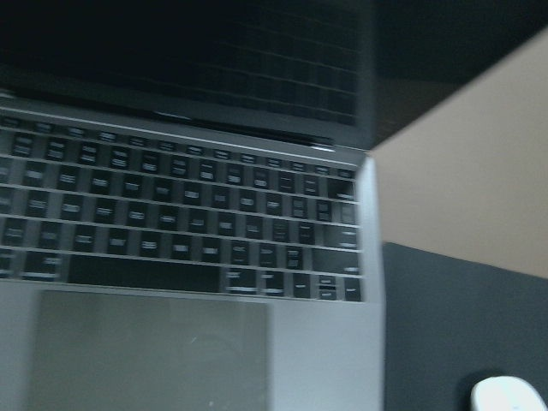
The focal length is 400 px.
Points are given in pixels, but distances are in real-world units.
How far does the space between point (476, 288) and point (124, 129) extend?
29.6cm

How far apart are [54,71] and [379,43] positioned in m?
0.200

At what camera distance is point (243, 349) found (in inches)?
10.17

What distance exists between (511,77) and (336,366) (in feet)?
1.086

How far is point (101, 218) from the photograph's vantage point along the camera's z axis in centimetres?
25.5

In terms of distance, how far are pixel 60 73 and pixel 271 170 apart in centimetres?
15.2

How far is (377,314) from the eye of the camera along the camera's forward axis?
0.288m

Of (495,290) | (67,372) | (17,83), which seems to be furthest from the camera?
(495,290)

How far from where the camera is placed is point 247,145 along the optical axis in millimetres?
298

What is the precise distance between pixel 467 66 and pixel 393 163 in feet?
0.453

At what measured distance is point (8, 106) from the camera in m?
0.258

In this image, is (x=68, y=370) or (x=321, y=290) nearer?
(x=68, y=370)

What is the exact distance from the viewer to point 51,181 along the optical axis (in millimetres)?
253

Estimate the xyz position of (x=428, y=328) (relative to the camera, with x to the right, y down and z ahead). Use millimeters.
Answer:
(117, 91, 299)

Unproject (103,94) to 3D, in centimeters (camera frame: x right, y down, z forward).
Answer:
(-11.8, -7.8, 27.5)

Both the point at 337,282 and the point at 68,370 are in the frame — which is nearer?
the point at 68,370

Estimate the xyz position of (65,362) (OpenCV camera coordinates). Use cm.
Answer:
(-12.1, 9.1, 23.1)

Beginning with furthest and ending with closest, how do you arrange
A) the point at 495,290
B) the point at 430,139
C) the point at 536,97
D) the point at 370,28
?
the point at 536,97 → the point at 430,139 → the point at 495,290 → the point at 370,28

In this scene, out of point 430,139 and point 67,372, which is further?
point 430,139

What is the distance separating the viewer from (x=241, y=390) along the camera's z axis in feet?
0.827

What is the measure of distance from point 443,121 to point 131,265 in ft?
0.944

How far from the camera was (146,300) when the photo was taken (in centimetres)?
25.0

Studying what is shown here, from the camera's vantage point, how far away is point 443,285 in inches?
12.33
